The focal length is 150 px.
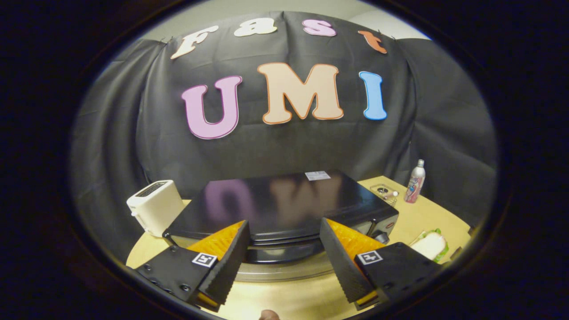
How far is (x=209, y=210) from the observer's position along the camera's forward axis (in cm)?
21.1

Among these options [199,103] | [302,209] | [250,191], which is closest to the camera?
[302,209]

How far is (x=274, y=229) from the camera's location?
6.55 inches

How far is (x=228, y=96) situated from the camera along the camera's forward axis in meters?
0.524

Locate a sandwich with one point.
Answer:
[430,244]

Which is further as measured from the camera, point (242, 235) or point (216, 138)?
point (216, 138)

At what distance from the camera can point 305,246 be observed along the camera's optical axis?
0.146 m

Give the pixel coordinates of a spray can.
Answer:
(414, 182)

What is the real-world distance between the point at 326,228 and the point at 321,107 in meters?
0.603

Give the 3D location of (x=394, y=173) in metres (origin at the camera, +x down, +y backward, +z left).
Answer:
(0.059, -0.801, -0.737)

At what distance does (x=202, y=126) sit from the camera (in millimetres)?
557

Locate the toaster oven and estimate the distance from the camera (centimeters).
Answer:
[284,209], 21.1 centimeters

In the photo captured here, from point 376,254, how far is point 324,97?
67.1cm

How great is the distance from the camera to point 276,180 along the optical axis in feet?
1.077

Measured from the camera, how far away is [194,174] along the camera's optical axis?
0.628 meters

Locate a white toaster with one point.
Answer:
(153, 206)

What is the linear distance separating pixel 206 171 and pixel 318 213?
0.619m

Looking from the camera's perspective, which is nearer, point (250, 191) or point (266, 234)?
point (266, 234)

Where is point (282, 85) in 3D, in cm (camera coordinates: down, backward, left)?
(-39.4, -53.4, 1.9)

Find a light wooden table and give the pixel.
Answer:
(418, 220)

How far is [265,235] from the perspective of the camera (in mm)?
154

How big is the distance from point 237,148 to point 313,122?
1.182 ft
